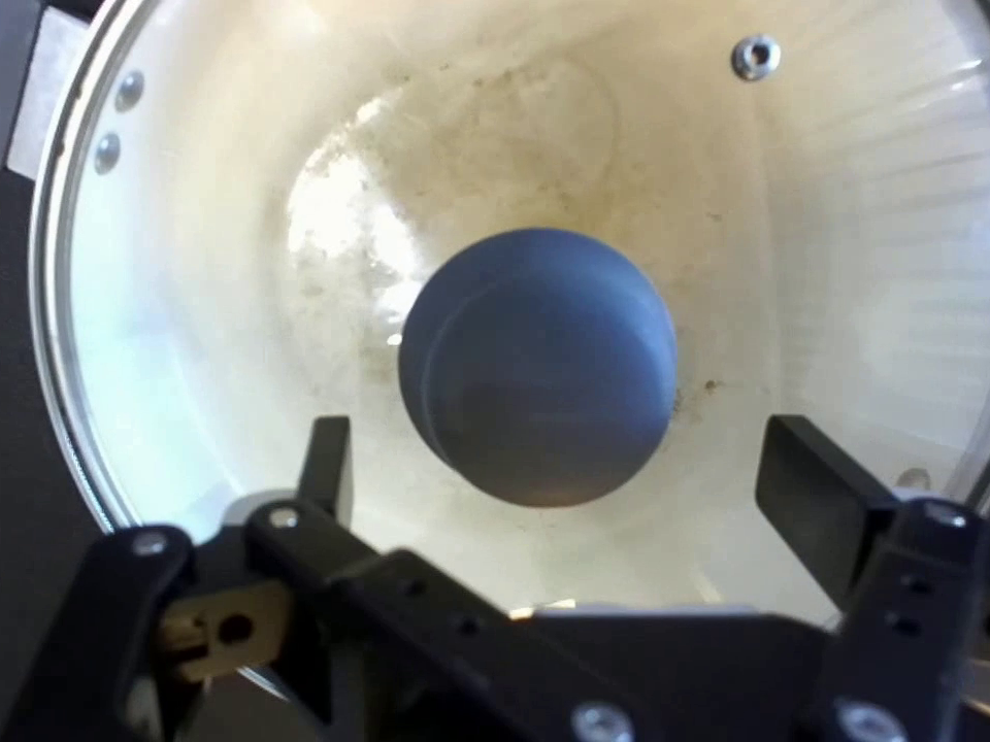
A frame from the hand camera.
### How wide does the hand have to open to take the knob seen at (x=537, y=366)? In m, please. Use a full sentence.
The estimated width of the knob seen at (x=537, y=366) is 0.063 metres.

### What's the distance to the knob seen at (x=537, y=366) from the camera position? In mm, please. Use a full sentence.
The distance between the lens and the knob seen at (x=537, y=366) is 167 millimetres.

